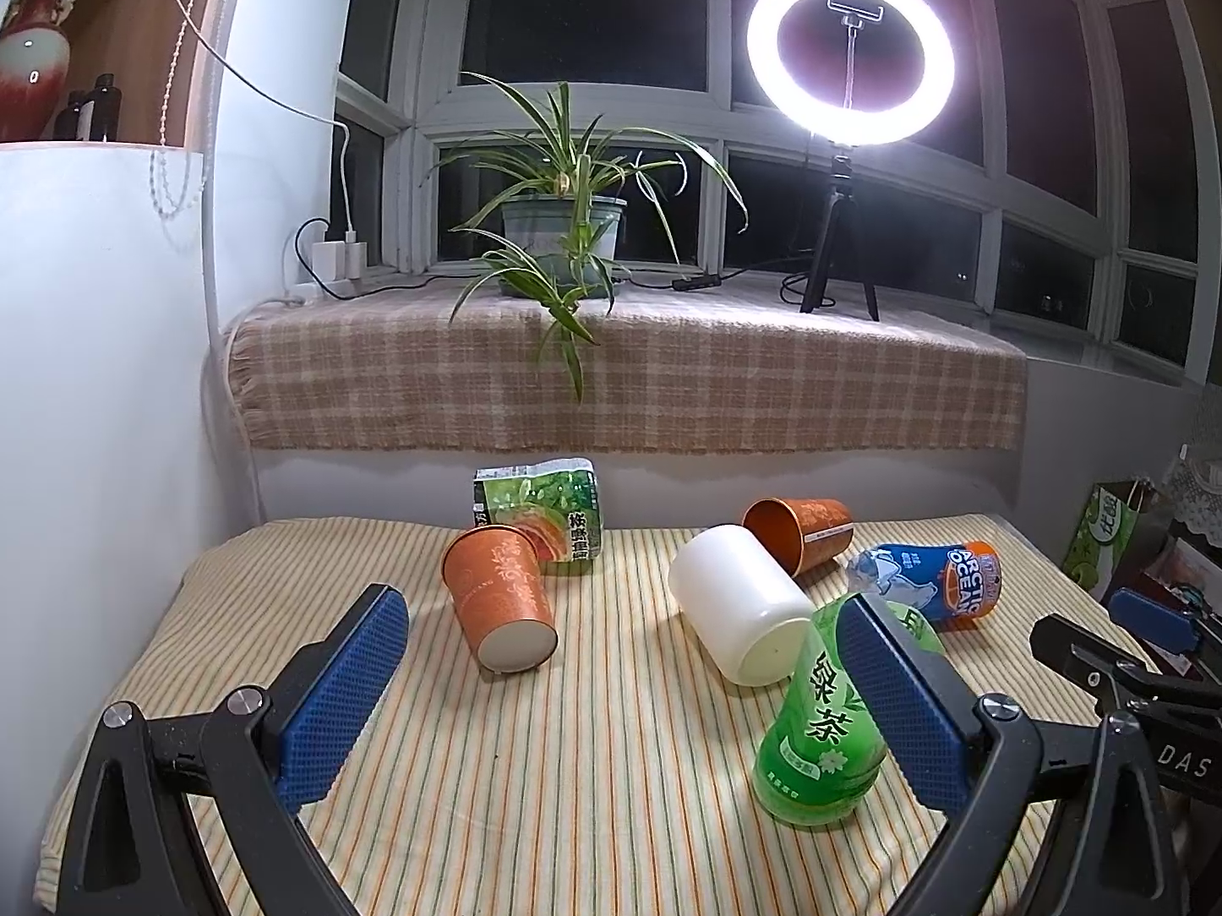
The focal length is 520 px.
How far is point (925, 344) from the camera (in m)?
0.485
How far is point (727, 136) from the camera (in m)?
1.044
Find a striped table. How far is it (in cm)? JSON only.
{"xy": [615, 841], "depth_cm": 20.2}
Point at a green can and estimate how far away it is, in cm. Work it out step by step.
Location: (541, 506)
Opposite edges: (479, 524), (599, 509)
Apparent size = sqrt((599 - 479)^2 + (524 - 509)^2) = 121 px
Actual size ≈ 9.2 cm
Distance from the camera = focal length * actual size / apparent size = 520 * 9.2 / 121 = 39.5 cm
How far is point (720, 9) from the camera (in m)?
0.905
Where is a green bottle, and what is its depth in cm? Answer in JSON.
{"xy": [823, 744], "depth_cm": 18.6}
